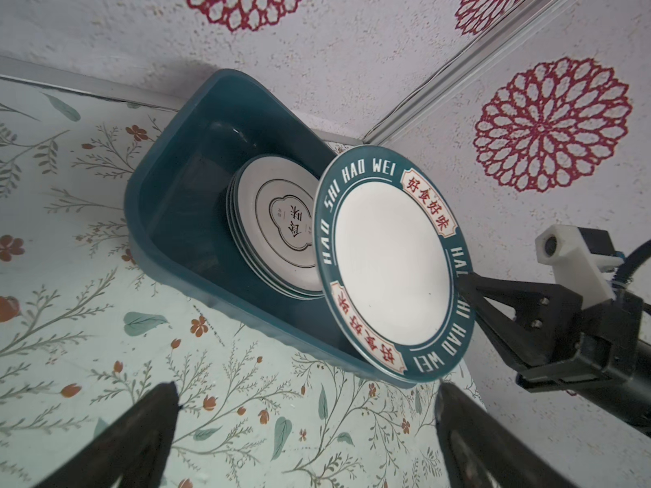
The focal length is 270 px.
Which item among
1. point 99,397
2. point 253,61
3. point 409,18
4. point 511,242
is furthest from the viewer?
point 511,242

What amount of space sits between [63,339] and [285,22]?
0.379 metres

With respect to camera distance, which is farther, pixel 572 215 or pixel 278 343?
pixel 572 215

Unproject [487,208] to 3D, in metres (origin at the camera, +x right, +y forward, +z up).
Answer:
(0.331, 0.590, 0.068)

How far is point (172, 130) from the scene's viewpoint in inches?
8.30

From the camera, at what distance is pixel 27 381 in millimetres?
157

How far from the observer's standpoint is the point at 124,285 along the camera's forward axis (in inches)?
8.36

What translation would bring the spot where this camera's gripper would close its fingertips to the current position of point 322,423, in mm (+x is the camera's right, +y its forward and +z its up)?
(3, 202, -131)

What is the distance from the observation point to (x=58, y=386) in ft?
0.545

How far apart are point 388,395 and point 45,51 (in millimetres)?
531

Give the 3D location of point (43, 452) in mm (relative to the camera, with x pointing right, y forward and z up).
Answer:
(-171, 152, -119)

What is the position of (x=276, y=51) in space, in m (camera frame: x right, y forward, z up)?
(-0.068, 0.364, 0.245)

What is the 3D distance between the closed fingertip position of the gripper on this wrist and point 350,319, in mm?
89

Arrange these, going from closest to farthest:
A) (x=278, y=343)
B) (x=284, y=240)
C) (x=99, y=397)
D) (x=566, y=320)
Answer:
(x=99, y=397) → (x=566, y=320) → (x=278, y=343) → (x=284, y=240)

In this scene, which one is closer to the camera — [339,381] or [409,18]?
[339,381]

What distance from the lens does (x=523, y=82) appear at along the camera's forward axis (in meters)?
0.528

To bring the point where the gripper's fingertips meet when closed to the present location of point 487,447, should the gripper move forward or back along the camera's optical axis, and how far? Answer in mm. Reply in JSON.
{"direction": "back", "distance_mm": 23}

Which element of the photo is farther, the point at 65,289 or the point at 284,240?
the point at 284,240

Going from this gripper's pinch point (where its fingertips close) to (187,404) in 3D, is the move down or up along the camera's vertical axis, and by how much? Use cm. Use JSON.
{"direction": "down", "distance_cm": 7.1}

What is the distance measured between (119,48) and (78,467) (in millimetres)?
362

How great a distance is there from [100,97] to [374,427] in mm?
462

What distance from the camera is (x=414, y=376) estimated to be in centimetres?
19.2

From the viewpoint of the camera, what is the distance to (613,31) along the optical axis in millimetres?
458

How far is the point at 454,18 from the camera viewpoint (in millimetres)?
459

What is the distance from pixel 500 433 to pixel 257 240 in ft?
0.813

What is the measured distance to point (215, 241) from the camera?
0.902 ft

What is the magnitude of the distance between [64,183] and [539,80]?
70.6cm
